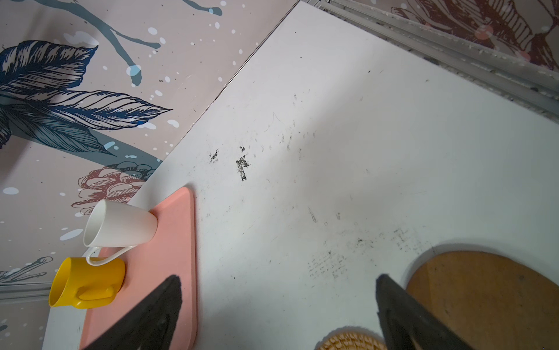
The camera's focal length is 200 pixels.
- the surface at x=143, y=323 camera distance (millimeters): 68
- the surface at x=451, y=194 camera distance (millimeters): 186
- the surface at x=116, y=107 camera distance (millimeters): 444
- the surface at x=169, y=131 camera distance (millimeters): 526
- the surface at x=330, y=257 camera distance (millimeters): 228
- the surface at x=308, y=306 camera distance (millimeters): 223
